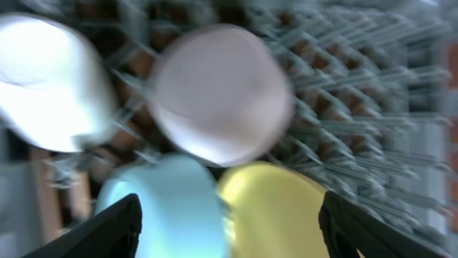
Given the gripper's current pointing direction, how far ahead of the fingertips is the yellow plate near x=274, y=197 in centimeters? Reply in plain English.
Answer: 8.5 centimeters forward.
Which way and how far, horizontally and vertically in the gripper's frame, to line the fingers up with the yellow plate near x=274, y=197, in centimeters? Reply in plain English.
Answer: You'd move 4.0 centimeters right and 6.6 centimeters down.
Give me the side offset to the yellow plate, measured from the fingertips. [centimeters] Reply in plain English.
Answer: Around 4.0 centimeters right.
